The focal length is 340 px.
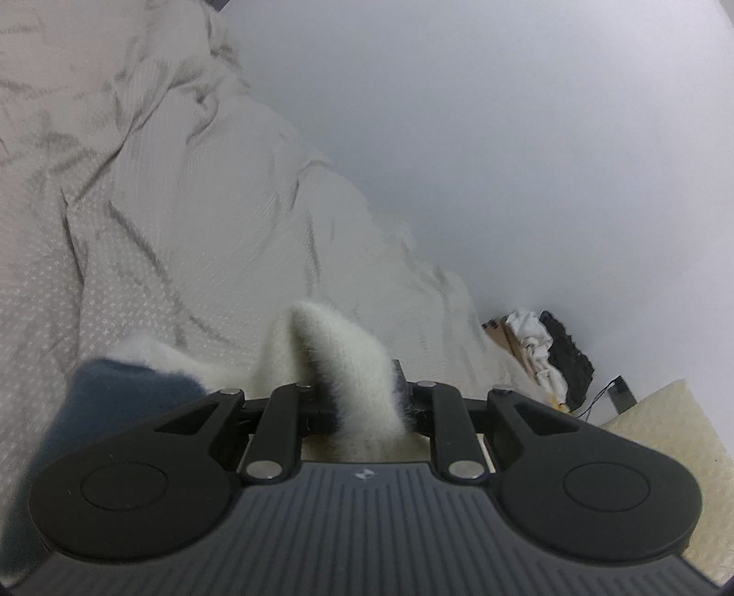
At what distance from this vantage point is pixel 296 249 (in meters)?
0.40

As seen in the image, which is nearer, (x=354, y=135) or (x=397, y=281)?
(x=397, y=281)

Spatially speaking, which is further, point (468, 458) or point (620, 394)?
point (620, 394)

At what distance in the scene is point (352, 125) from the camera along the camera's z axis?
3.571 ft

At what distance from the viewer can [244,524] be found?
1.74 inches

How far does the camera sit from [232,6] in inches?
36.64

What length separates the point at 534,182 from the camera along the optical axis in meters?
1.05

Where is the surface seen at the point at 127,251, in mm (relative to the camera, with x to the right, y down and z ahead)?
(-163, -24, 194)

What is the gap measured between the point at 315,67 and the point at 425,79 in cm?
38.1

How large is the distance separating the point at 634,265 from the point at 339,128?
1.27 meters

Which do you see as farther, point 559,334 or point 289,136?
point 559,334

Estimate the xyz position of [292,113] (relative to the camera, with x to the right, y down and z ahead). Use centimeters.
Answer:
(-25.7, -61.6, 109.8)

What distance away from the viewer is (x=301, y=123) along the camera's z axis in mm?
1109

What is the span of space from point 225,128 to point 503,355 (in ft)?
2.60

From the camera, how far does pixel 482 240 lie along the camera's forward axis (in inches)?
46.42

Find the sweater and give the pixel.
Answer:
(340, 354)

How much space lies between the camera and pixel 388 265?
601 millimetres

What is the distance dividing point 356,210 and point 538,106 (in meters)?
0.81
